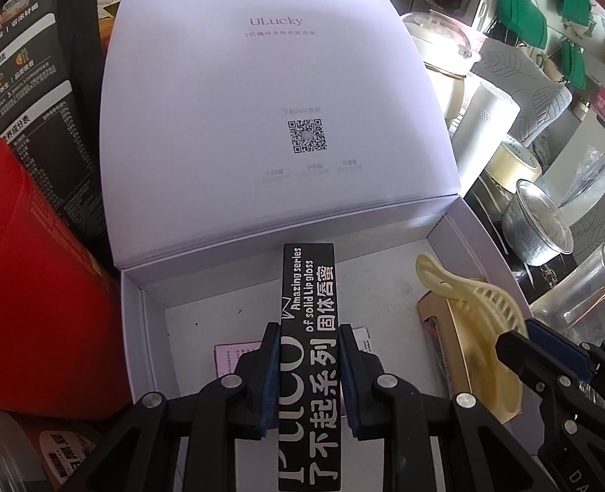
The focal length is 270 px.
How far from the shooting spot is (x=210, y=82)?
117 millimetres

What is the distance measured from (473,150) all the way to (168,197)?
0.232 m

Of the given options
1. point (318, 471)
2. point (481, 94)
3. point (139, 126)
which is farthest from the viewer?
point (481, 94)

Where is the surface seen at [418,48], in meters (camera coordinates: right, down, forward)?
(0.094, -0.165, 0.157)

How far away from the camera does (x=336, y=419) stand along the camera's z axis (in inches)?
3.36

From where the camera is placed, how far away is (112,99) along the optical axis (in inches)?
4.01

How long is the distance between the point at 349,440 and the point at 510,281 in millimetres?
145

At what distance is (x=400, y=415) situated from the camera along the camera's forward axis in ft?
0.193

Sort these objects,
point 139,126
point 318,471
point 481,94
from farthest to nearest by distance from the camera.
point 481,94, point 139,126, point 318,471

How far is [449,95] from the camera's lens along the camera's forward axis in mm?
180

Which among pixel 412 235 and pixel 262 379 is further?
pixel 412 235

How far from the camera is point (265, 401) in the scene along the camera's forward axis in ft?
0.237

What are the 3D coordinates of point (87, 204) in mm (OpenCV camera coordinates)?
(-143, -30, 131)

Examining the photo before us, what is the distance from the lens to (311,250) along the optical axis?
131 mm

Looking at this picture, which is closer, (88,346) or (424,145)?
(88,346)

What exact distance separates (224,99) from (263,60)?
0.036 metres

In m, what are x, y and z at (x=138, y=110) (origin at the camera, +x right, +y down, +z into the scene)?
(-0.087, -0.073, 0.107)

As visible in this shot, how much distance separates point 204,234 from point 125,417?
88mm

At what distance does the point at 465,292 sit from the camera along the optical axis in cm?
12.8

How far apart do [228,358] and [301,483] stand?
77 millimetres

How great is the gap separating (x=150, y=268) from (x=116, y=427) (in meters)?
0.082

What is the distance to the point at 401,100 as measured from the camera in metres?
0.148
